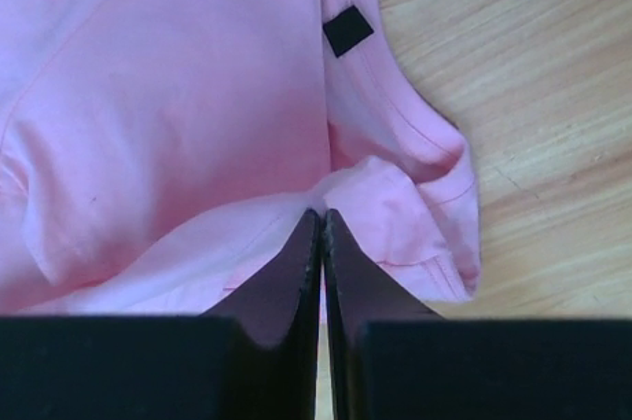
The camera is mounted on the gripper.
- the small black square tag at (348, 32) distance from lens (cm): 24
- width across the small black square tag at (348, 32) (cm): 2
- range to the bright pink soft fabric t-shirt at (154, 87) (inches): 10
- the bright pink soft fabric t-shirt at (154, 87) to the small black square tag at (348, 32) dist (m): 0.10
